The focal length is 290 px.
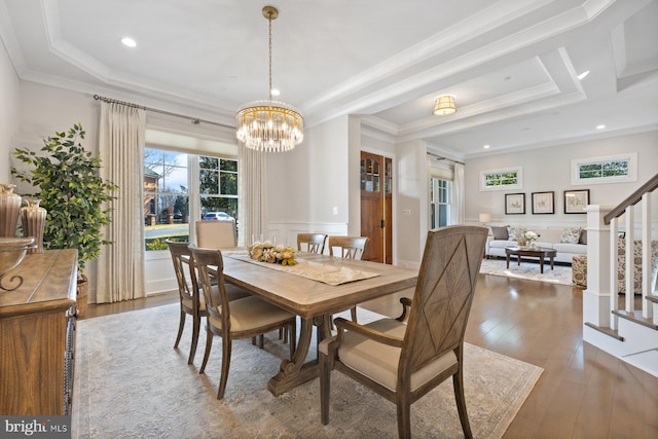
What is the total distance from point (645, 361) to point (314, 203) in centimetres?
406

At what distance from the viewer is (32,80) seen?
10.9 feet

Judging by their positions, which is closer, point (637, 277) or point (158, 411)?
point (158, 411)

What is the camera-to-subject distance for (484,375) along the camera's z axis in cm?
201

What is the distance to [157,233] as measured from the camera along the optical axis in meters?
4.33

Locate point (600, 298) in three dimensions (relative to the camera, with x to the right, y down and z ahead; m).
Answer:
(2.32, 0.67, 2.45)

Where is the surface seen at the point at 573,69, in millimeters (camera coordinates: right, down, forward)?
(2861, -1759, 3365)

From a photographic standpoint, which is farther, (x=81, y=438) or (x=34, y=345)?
(x=81, y=438)

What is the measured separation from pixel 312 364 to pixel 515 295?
3.36 m

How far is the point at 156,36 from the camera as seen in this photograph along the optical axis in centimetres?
287

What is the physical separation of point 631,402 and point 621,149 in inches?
271

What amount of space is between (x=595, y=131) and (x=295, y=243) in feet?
22.4

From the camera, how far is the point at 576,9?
7.75 feet

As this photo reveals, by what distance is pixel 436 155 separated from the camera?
24.0 feet

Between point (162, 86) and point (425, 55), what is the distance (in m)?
3.38

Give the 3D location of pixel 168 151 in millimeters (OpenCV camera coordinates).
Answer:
(-2447, -1032, 4367)

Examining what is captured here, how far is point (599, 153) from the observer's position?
21.3 feet

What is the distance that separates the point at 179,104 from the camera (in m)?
4.27

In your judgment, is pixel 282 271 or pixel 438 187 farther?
pixel 438 187

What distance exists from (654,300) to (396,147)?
16.0ft

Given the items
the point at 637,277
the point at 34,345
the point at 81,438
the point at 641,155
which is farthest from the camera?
the point at 641,155

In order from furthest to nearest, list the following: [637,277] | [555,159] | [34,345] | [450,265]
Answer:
[555,159], [637,277], [450,265], [34,345]

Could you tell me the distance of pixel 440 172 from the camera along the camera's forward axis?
25.4 feet
